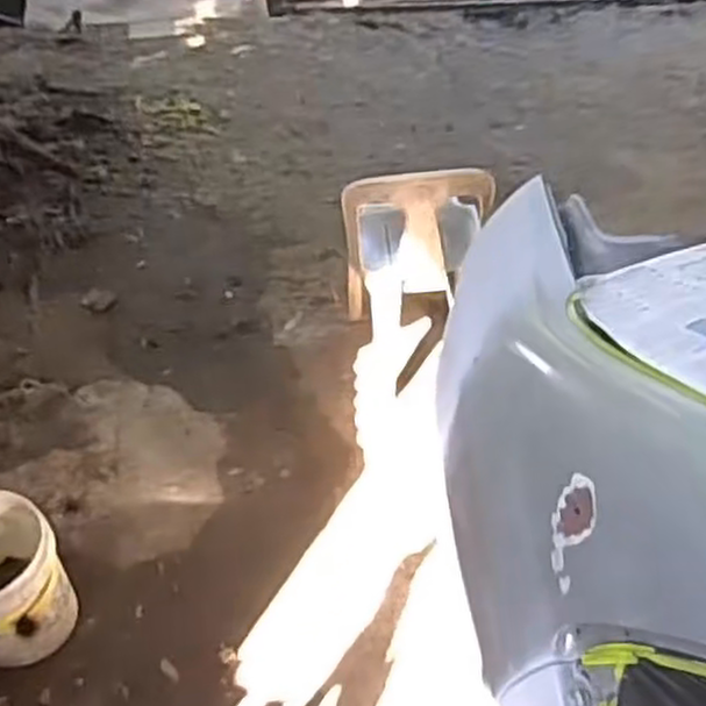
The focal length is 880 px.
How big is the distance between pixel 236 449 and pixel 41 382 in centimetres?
65.5

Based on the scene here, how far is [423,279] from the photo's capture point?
233.1cm

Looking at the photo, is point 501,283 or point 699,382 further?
point 501,283

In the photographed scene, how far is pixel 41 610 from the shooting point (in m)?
1.956

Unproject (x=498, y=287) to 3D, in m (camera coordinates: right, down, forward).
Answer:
(0.223, -0.094, 1.346)

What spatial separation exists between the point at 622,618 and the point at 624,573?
0.045 meters

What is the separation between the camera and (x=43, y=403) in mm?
2620

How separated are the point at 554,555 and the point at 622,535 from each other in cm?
11.4

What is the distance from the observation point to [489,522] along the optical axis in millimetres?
1115

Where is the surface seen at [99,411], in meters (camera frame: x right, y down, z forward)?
(-0.722, 0.181, 2.605)

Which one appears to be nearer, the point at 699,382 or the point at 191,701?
the point at 699,382

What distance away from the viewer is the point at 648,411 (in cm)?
92.3

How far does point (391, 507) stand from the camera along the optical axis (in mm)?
2309

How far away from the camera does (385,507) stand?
2.314 metres

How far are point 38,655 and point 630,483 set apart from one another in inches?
63.69

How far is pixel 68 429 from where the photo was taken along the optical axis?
2557mm

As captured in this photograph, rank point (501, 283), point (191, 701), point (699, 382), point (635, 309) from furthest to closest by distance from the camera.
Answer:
point (191, 701) → point (501, 283) → point (635, 309) → point (699, 382)

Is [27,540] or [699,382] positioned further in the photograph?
[27,540]

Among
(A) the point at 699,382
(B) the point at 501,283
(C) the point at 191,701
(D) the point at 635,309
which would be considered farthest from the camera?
(C) the point at 191,701

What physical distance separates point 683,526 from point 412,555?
1430 mm

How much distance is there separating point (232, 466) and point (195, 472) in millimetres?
98

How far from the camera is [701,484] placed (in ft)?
2.675

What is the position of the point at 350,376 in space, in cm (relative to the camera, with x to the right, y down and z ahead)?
(-0.1, 8.0, 267.1)
